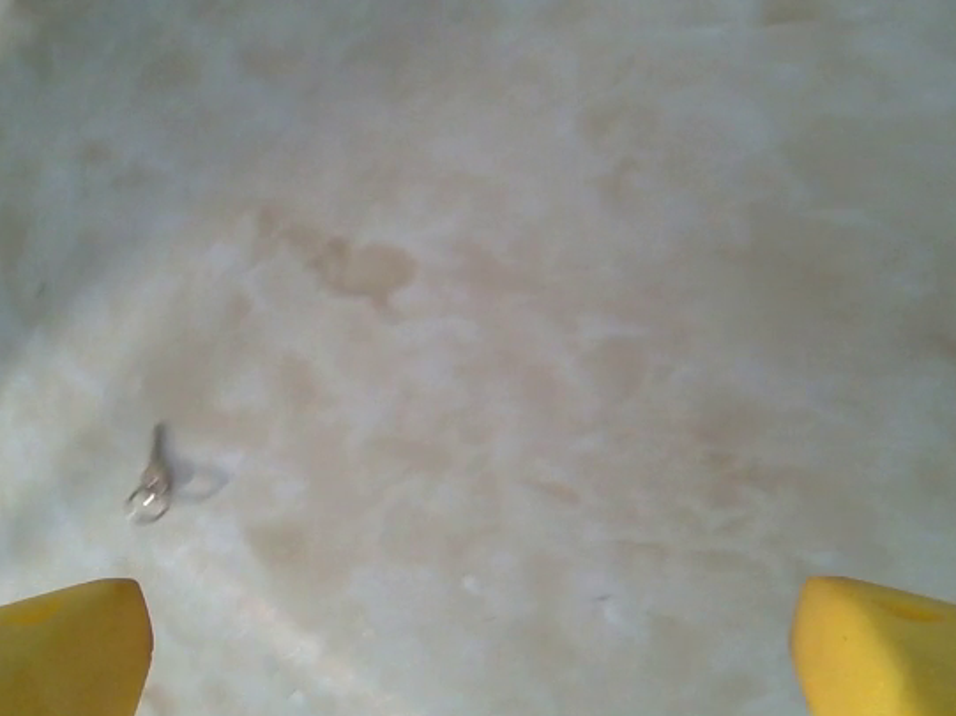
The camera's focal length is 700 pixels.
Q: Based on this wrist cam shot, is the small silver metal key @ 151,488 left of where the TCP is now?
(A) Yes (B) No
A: A
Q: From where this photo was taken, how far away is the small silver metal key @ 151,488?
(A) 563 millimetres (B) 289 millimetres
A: B
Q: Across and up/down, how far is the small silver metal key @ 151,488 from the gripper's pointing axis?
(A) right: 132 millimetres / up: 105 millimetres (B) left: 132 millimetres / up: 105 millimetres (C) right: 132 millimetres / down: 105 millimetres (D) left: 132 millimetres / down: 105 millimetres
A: D
